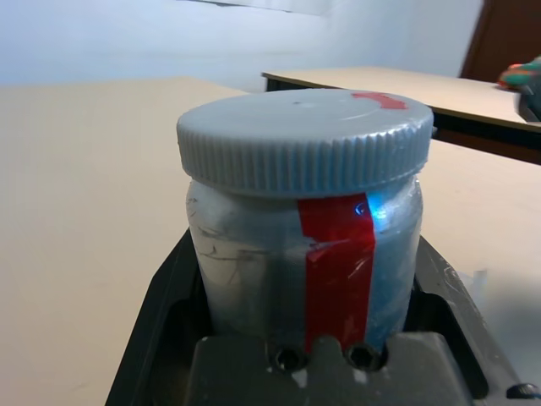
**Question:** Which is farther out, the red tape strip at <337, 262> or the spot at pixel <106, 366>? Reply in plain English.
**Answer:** The spot at pixel <106, 366> sits farther back.

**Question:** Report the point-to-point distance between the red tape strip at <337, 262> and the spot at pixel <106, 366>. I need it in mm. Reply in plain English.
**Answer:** roughly 166 mm

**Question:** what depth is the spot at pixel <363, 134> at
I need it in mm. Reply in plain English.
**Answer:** About 59 mm.

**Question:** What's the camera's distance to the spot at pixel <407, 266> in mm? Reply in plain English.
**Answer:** I'd say 75 mm.

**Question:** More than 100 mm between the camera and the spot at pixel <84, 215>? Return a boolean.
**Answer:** true

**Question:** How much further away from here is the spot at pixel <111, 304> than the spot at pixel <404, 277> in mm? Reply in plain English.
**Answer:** Estimated 136 mm.

